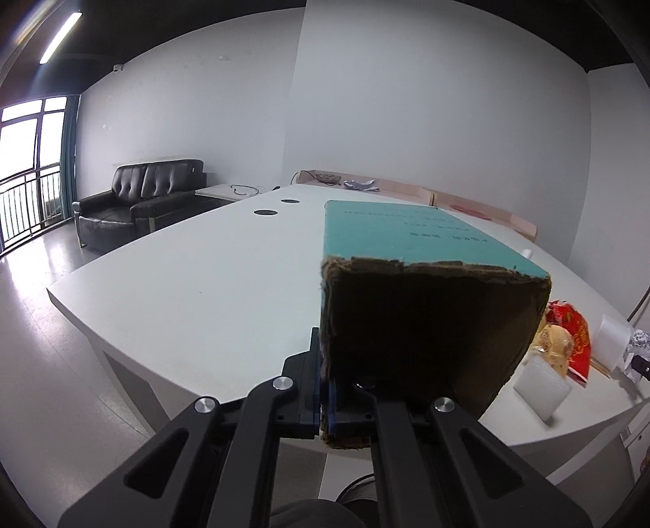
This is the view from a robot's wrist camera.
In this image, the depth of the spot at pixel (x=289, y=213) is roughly 619 mm.
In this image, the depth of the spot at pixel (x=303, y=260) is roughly 359 mm.
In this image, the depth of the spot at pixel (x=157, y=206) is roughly 1503 mm.
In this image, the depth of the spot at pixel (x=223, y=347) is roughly 183 mm.
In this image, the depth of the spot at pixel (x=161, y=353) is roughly 159 mm.
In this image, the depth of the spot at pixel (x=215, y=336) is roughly 192 mm.
